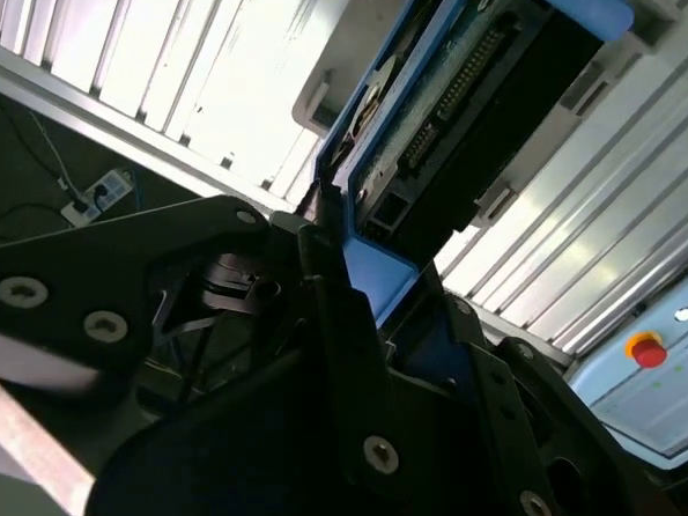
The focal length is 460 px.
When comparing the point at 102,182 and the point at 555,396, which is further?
the point at 102,182

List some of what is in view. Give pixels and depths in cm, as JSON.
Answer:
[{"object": "red emergency-stop button", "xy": [648, 351], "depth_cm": 46.0}]

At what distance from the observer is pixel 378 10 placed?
0.341 metres

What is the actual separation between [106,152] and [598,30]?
1339 mm

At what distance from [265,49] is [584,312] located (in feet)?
1.355

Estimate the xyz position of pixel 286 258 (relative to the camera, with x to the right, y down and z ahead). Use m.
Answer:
(-0.014, 0.000, 0.111)

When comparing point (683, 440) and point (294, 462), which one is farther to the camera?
point (683, 440)

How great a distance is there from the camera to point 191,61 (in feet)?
1.185

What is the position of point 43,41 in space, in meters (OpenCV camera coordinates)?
(-0.234, -0.169, 0.351)

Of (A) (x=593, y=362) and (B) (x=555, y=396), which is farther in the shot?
(A) (x=593, y=362)

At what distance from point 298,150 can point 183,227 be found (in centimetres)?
32.0

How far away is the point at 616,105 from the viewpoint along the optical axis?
382 mm

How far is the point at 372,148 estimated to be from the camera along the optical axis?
138 millimetres

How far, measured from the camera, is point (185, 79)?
36.8 cm

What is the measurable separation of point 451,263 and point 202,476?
16.68 inches

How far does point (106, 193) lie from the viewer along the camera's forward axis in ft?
4.144

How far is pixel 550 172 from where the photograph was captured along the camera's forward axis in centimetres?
41.2

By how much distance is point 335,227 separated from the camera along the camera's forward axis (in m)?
0.125
